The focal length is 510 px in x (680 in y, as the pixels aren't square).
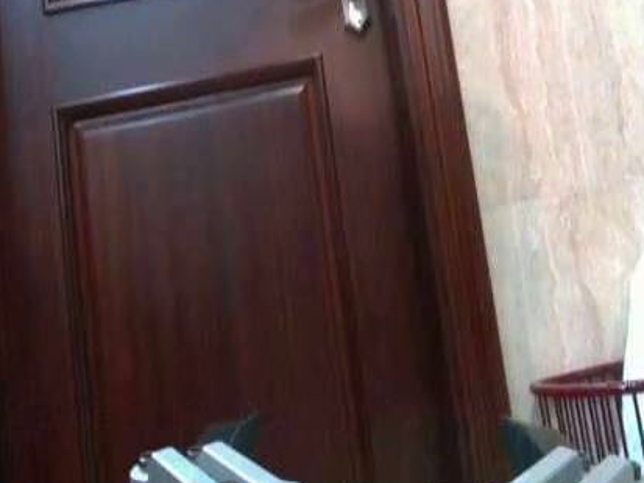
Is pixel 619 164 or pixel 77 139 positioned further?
pixel 77 139

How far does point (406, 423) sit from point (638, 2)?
617 millimetres

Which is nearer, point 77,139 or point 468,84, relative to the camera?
point 468,84

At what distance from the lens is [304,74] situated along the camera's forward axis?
0.866m

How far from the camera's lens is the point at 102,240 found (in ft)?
2.735

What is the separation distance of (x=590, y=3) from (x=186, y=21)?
654 millimetres

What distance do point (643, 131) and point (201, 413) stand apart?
0.754 m

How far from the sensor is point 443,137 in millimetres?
729

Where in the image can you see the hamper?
(580, 429)

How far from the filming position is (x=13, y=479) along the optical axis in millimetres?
784

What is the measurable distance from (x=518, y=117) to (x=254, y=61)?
43.3 centimetres

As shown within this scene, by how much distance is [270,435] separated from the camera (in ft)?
2.613

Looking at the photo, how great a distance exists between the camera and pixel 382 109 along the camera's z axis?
855 mm

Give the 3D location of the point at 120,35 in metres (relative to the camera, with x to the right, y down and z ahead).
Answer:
(-0.335, -0.258, 0.876)

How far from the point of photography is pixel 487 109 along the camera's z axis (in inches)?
29.60

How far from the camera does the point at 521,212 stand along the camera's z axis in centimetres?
72.9

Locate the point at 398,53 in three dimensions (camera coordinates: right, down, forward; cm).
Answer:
(12.1, -22.3, 80.5)
